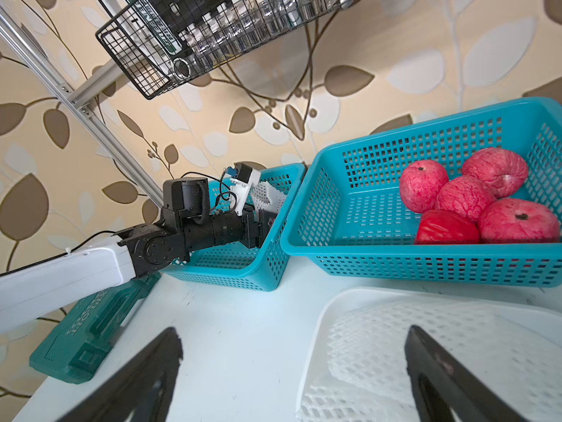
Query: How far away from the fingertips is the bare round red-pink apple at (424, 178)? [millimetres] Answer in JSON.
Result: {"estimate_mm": 346}
